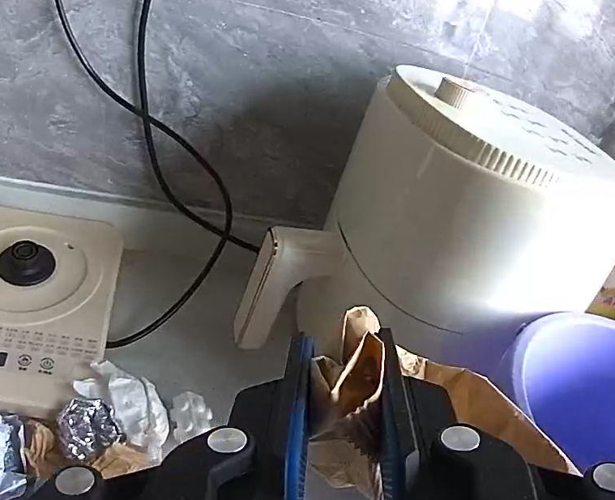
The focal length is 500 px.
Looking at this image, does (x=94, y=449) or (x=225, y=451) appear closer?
(x=225, y=451)

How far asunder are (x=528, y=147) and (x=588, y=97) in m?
0.299

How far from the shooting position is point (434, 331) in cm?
31.5

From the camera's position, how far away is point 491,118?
0.318 meters

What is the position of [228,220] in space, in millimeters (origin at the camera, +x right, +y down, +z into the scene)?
(-79, -29, 491)

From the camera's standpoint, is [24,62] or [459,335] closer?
[459,335]

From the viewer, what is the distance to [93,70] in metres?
0.390

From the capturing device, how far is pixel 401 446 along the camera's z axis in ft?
0.248

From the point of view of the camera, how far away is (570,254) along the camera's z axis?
292mm

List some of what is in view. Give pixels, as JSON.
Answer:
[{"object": "crumpled brown paper bag", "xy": [352, 391]}]

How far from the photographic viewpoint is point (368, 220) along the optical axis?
1.119 ft

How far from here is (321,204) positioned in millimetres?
526

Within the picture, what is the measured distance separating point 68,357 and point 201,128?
241 millimetres

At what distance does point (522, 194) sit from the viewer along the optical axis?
0.853 ft

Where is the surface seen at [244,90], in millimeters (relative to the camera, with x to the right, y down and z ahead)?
(-59, -146, 439)

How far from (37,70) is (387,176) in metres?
0.331

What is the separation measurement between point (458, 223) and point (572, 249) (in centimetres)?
8.5

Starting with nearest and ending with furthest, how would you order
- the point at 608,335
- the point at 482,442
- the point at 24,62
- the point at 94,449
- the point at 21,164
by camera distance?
the point at 482,442
the point at 94,449
the point at 608,335
the point at 24,62
the point at 21,164
